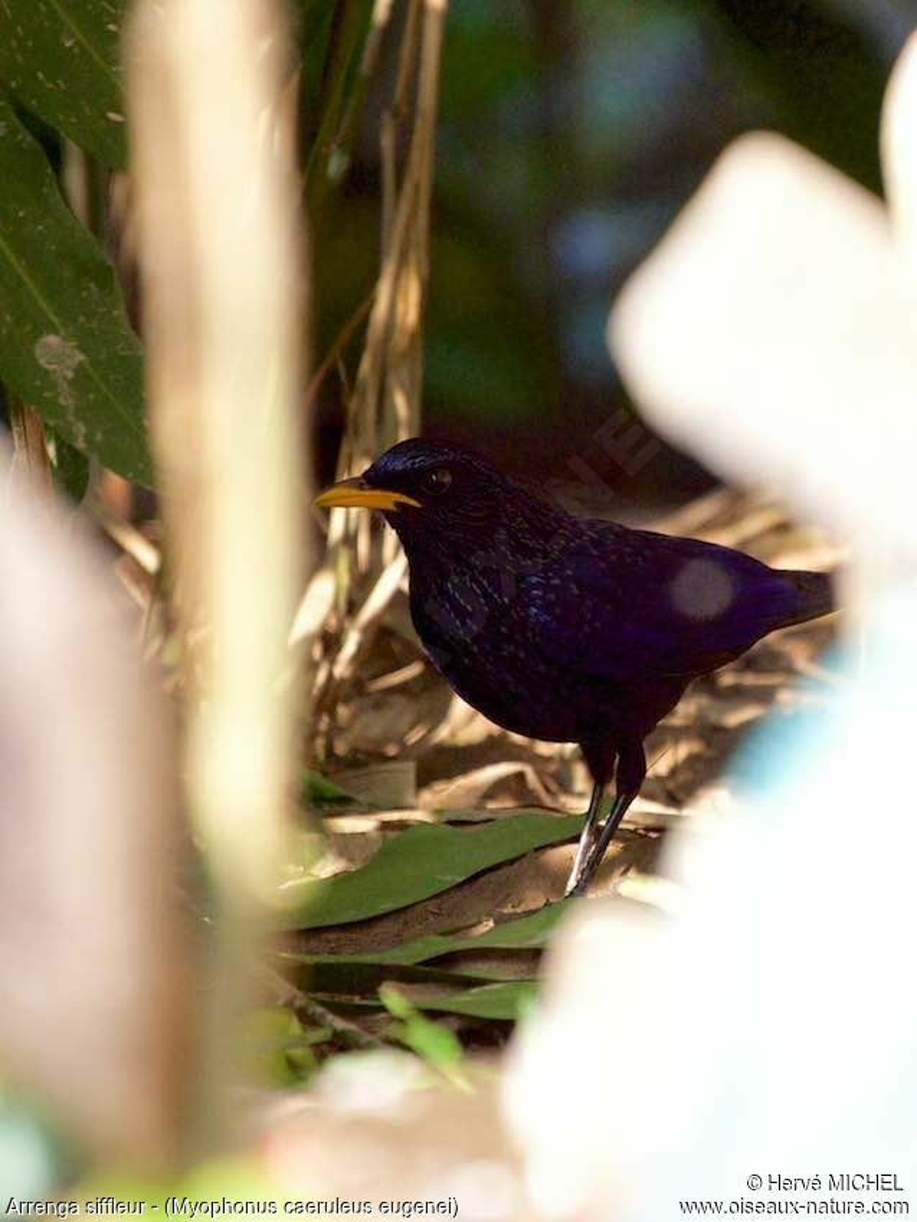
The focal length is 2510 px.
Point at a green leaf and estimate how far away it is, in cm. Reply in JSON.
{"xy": [419, 868], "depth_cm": 110.2}
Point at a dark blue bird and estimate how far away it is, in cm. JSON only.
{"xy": [567, 611], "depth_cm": 108.4}
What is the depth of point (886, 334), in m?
1.18
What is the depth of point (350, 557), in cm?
133.9
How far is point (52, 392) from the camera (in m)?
1.07
